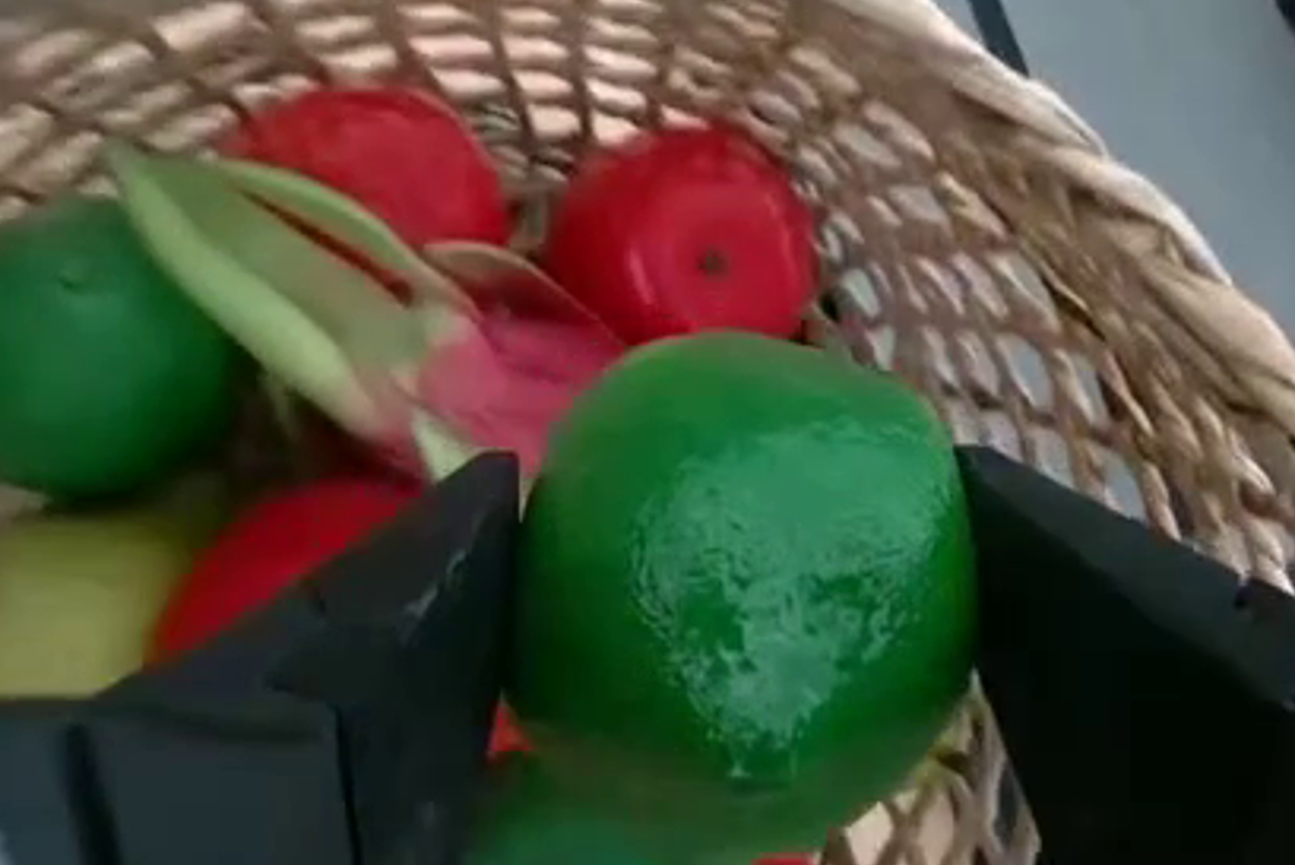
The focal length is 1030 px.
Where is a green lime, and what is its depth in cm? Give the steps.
Pixel: (742, 568)
Edge pixels: (518, 586), (972, 630)
Size in the image = √((972 − 518)² + (630 − 586)²) = 456 px
Real size ≈ 3.9 cm
Depth = focal length × real size ÷ size in the image = 1030 × 3.9 ÷ 456 = 8.8 cm
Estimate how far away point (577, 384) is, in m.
0.235
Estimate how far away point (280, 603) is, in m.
0.070
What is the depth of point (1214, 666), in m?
0.063
